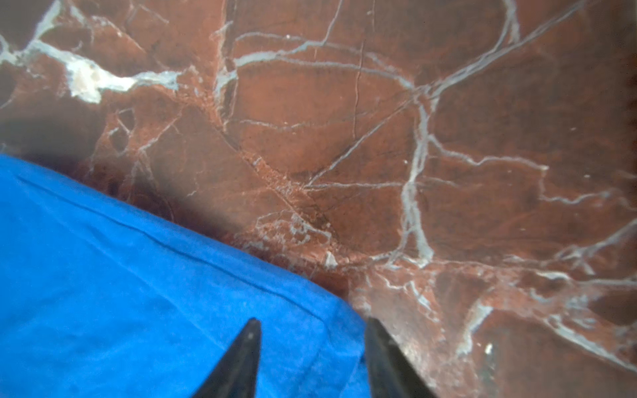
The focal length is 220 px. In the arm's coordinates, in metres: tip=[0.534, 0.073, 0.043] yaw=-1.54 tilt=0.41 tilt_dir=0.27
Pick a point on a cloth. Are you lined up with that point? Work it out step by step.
Cloth: at (129, 300)
Spot straight below the gripper: (312, 299)
Offset right in the picture ≈ -0.106 m
Offset up in the picture ≈ -0.007 m
Picture right, in the arm's axes = (cos(yaw), sin(yaw)) = (cos(-1.54), sin(-1.54)) = (0.031, -1.000)
Picture up, in the arm's axes = (-sin(yaw), cos(yaw)) = (1.000, 0.031)
Move = offset right × picture right + offset up × picture up = -0.106 × (0.031, -1.000) + (-0.007) × (1.000, 0.031) = (-0.010, 0.106) m
New position = tip + move = (0.534, 0.073) + (-0.010, 0.106) = (0.524, 0.179) m
Distance to move = √((-0.010)² + 0.106²) = 0.106 m
Lined up (within 0.02 m)? 0.106 ≥ 0.02, so no
